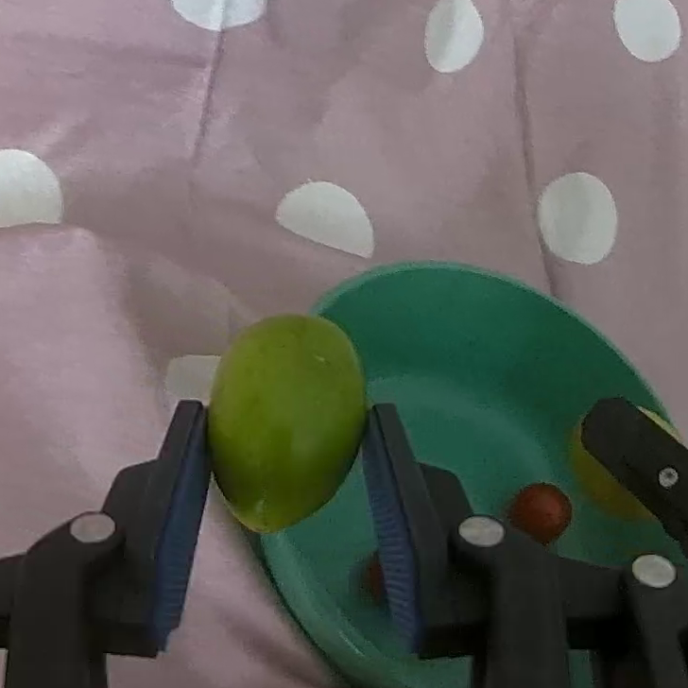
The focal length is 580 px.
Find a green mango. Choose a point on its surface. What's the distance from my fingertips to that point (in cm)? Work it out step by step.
Where the fingertips would meet: at (292, 426), depth ≈ 13.1 cm
Green mango: at (285, 419), depth ≈ 10.5 cm
Ahead = object depth - fingertip depth = 10.5 - 13.1 = -2.6 cm
Right of the fingertips ≈ -0.1 cm
Down from the fingertips ≈ -0.8 cm
Straight-line distance = sqrt(ahead^2 + right^2 + down^2) = sqrt((-2.6)^2 + (-0.1)^2 + (-0.8)^2) = 2.7 cm
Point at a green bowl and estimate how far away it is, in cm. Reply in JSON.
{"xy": [482, 310], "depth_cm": 28.0}
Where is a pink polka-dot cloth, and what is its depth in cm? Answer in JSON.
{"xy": [104, 36], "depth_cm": 28.7}
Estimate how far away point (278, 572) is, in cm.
17.0
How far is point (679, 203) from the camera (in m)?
0.39
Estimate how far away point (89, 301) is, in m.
0.26
